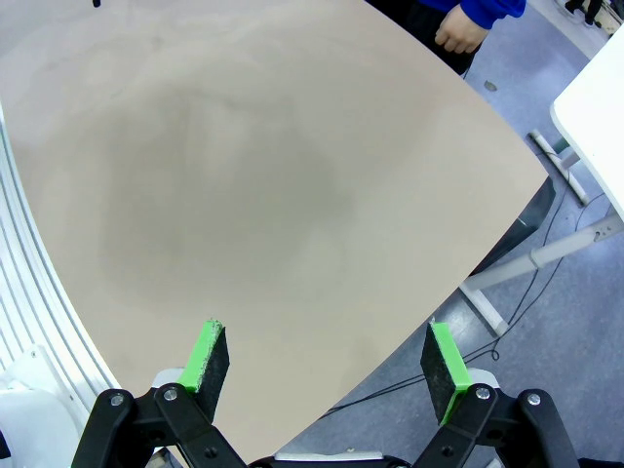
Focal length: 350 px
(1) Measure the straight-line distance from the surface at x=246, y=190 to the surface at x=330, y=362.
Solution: The surface at x=246, y=190 and the surface at x=330, y=362 are 20.0 cm apart.
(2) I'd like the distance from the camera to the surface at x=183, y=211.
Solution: The estimated depth of the surface at x=183, y=211 from the camera is 36.0 cm.
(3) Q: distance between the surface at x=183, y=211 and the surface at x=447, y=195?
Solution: The estimated distance from the surface at x=447, y=195 to the surface at x=183, y=211 is 30.3 cm.
